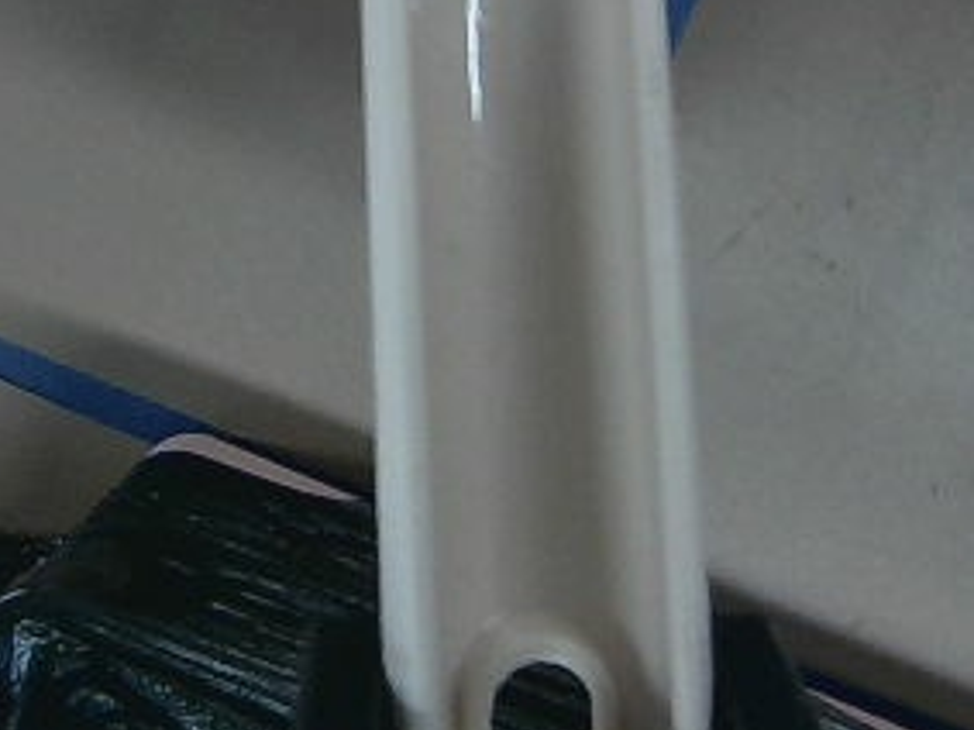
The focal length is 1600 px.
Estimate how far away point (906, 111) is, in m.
0.344
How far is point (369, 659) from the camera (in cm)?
14.0
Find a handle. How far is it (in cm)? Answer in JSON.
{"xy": [524, 235], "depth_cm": 15.6}
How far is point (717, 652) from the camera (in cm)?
14.1
